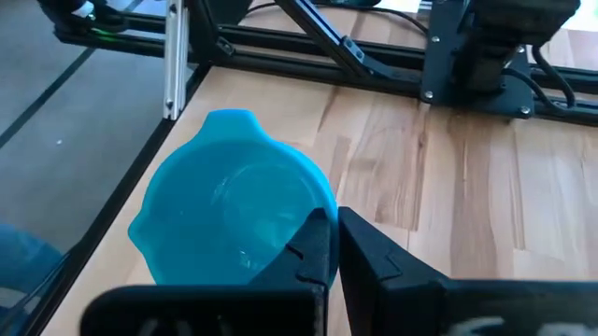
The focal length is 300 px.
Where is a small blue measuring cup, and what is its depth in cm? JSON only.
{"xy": [237, 188], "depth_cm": 12.7}
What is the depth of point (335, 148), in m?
0.363
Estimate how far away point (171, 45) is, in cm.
37.8
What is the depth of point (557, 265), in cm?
27.9
